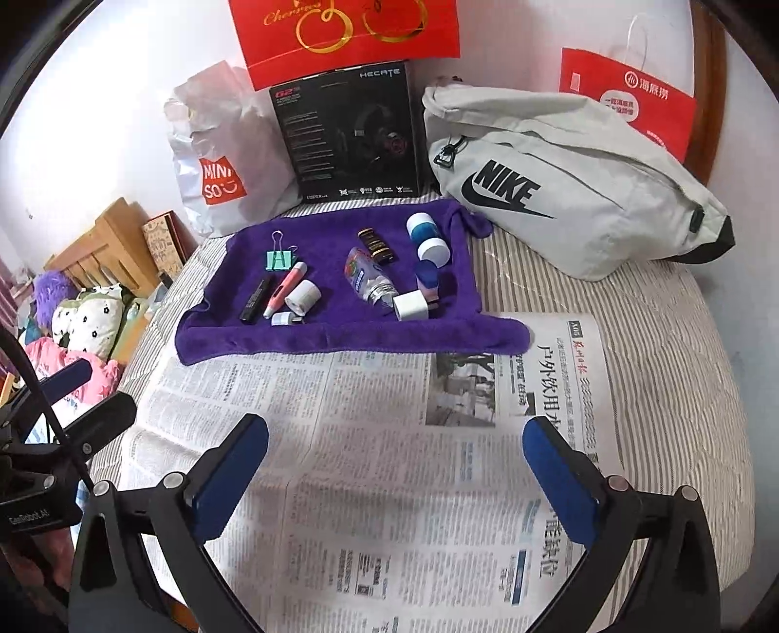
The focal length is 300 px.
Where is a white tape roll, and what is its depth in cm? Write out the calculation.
Location: (304, 295)
Endpoints: (291, 310), (314, 284)
Span in the image = sqrt((314 - 291)^2 + (310 - 284)^2) = 35 px
Real span: about 3.8 cm
Distance from the camera = focal length * real span / span in the image = 300 * 3.8 / 35 = 32.6 cm
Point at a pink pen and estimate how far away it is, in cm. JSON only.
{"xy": [298, 271], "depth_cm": 35.8}
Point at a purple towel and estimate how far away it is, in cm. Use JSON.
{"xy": [207, 328], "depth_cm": 29.6}
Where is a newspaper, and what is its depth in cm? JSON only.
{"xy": [393, 508], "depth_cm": 19.8}
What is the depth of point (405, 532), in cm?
18.6
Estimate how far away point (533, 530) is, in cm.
17.3
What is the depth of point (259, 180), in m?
0.405
